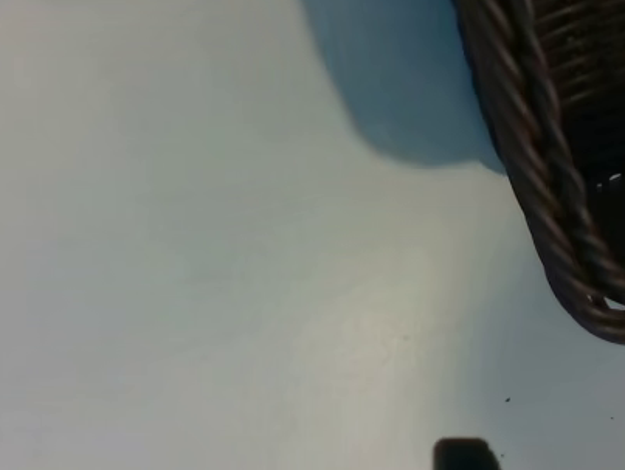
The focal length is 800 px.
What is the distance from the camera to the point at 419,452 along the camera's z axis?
0.970 ft

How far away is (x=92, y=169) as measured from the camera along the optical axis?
0.802ft

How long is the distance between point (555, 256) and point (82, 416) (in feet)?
0.53

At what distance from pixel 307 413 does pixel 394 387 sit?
3.2 centimetres

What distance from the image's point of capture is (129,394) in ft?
0.88

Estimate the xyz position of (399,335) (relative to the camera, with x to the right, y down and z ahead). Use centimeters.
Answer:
(3.0, 3.5, 28.1)

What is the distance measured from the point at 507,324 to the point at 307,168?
9.5 centimetres

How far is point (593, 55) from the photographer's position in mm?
249

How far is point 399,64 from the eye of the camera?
25.4cm

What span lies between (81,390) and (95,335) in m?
0.02

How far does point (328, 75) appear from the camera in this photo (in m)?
0.25

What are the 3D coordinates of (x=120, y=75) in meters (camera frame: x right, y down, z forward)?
(-0.057, -0.047, 0.238)

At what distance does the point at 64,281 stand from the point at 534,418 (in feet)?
0.58

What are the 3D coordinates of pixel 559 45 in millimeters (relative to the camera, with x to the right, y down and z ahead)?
(76, -59, 246)

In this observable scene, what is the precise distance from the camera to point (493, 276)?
282 millimetres

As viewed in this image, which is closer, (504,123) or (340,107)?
(504,123)

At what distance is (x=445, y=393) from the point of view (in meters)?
0.29

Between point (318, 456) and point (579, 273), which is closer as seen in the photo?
point (579, 273)

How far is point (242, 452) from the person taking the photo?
28.2 cm

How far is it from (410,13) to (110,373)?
150mm
